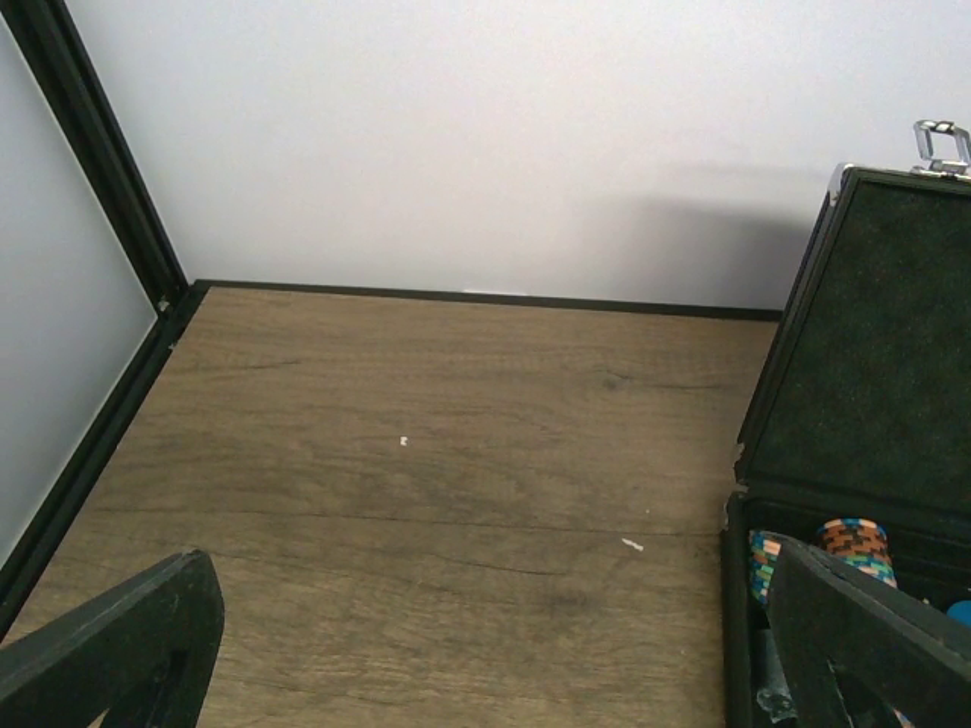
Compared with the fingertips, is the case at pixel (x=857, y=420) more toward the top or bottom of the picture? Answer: top
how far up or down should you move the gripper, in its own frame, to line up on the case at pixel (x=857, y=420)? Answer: 111 millimeters down
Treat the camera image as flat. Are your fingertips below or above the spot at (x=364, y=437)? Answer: below
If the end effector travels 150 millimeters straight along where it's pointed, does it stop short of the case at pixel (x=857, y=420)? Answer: yes
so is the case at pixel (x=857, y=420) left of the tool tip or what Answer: no
